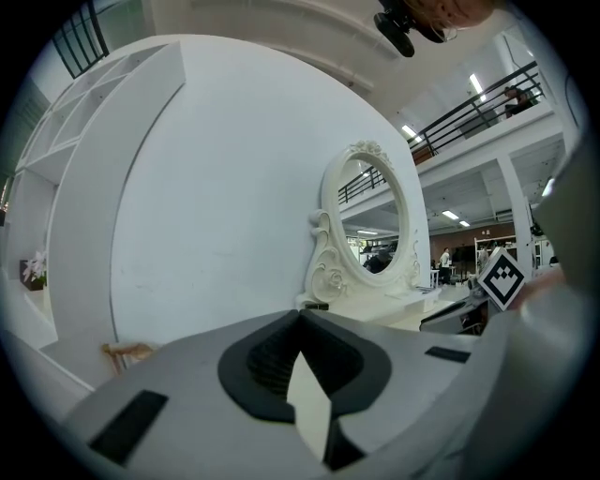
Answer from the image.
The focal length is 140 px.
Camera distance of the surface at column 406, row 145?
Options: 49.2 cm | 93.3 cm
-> 93.3 cm
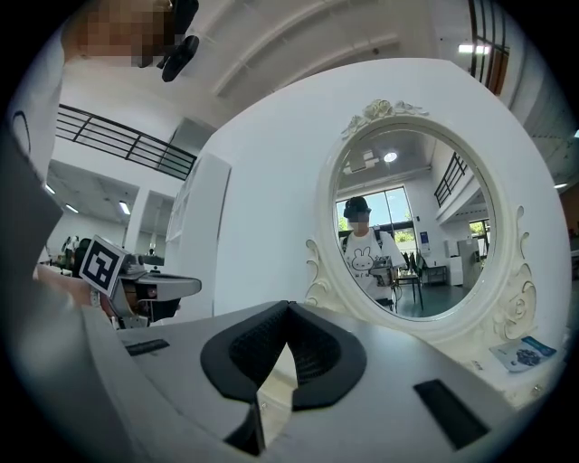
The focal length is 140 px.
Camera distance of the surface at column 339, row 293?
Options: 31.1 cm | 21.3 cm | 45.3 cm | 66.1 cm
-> 31.1 cm
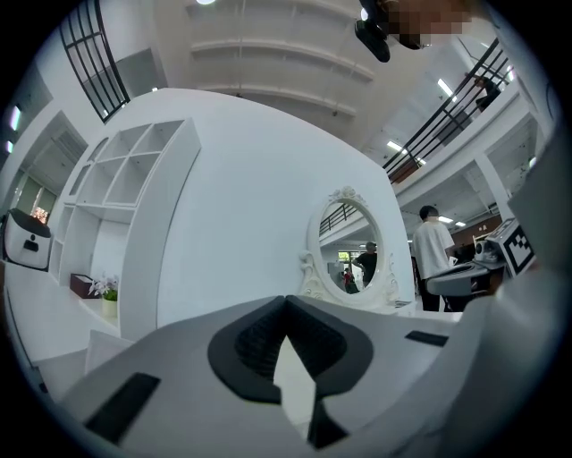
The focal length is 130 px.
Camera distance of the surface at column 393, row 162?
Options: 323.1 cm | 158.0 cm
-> 323.1 cm
